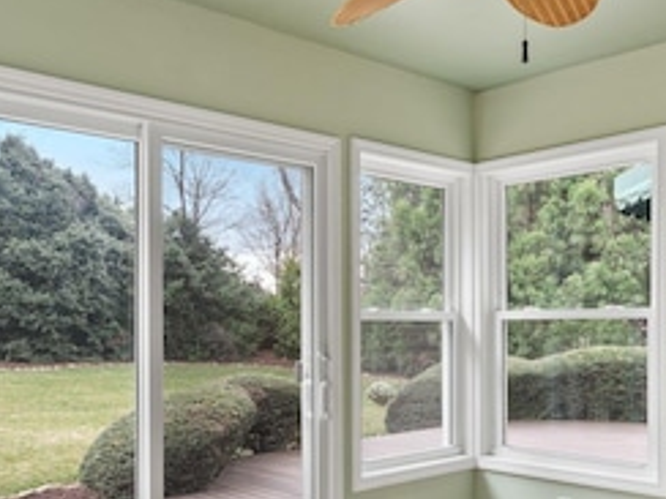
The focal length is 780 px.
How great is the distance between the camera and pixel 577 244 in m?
4.07

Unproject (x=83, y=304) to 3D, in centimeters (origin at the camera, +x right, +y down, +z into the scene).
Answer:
(-93, 20, 275)

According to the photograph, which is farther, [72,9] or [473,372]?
[473,372]

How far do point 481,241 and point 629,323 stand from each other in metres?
0.86

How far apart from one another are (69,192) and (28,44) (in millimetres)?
516

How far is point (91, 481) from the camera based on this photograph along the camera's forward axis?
273 cm

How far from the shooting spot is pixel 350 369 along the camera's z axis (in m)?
3.62

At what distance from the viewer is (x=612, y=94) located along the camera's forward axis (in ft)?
12.9

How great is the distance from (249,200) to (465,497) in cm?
204

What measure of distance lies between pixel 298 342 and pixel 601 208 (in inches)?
64.1

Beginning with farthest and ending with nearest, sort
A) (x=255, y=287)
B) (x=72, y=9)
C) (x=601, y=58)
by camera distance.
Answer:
1. (x=601, y=58)
2. (x=255, y=287)
3. (x=72, y=9)

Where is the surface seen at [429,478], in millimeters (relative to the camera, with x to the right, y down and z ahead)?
(473, 1180, 3959)

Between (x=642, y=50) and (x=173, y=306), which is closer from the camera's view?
(x=173, y=306)

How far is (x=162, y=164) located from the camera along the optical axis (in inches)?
119

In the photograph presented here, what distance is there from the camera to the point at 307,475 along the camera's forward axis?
3467 mm

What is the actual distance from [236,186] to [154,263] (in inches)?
23.1

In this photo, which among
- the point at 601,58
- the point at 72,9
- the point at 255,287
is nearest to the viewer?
the point at 72,9

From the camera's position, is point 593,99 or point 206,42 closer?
point 206,42

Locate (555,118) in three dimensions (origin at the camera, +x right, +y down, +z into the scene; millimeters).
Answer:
(1064, -625, 4121)

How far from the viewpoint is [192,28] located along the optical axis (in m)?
3.14

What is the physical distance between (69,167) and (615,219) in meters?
2.57

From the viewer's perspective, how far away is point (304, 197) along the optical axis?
3.61 meters

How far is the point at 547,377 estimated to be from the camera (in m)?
4.13
